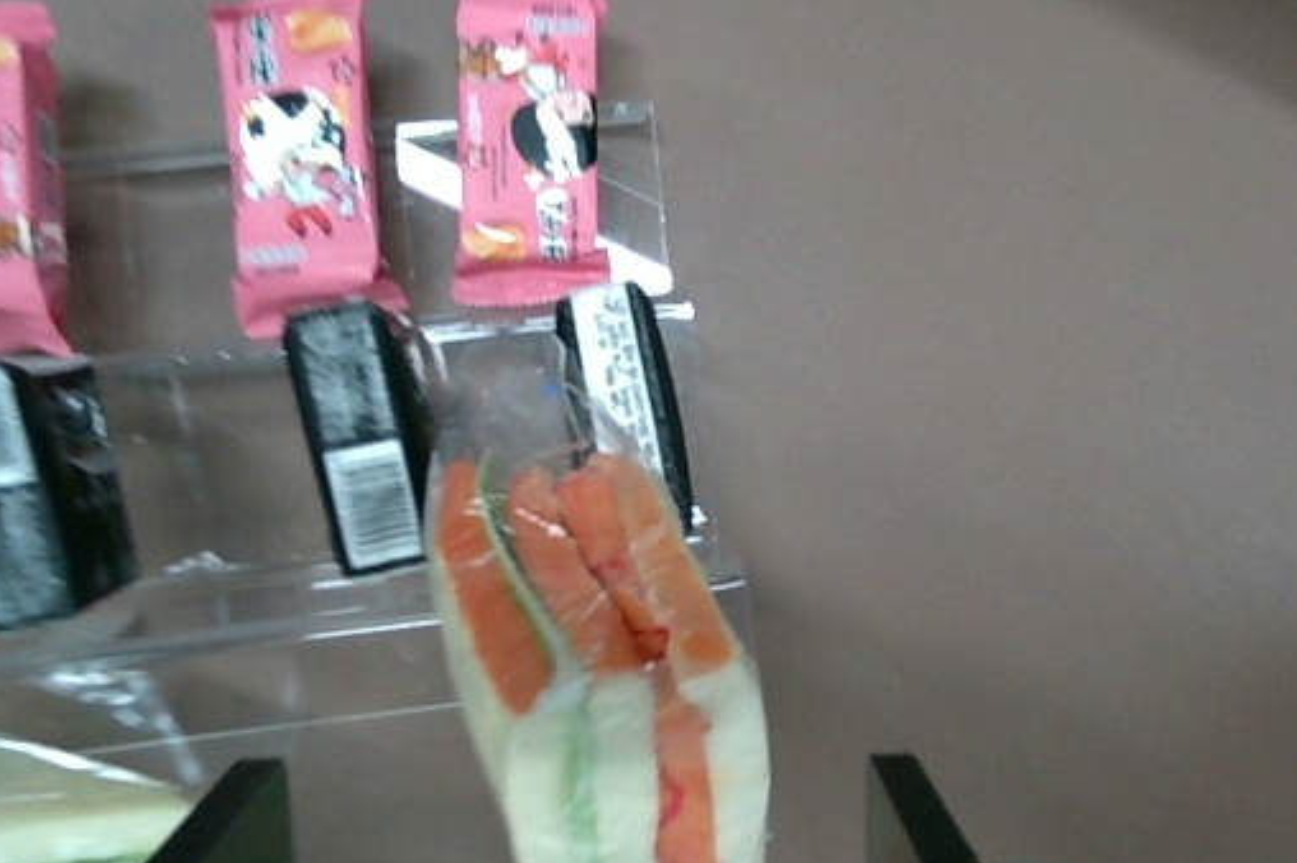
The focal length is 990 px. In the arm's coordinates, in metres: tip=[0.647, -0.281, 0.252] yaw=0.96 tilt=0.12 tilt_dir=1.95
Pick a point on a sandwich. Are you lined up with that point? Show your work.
Sandwich: at (601, 736)
Where the gripper would land: (587, 750)
Gap right in the picture: about 0.002 m
Gap up in the picture: about 0.002 m
Picture right, in the arm's axes = (cos(yaw), sin(yaw)) = (cos(0.96), sin(0.96)) = (0.574, 0.819)
Picture up, in the arm's axes = (-sin(yaw), cos(yaw)) = (-0.819, 0.574)
Move = gap right * picture right + gap up * picture up = 0.002 * (0.574, 0.819) + 0.002 * (-0.819, 0.574) = (0.000, 0.003) m
Goal = tip + move = (0.647, -0.281) + (0.000, 0.003) = (0.647, -0.278) m
Length of the move = sqrt(0.000^2 + 0.003^2) = 0.003 m
Lined up (within 0.02 m)? 0.003 < 0.02, so yes
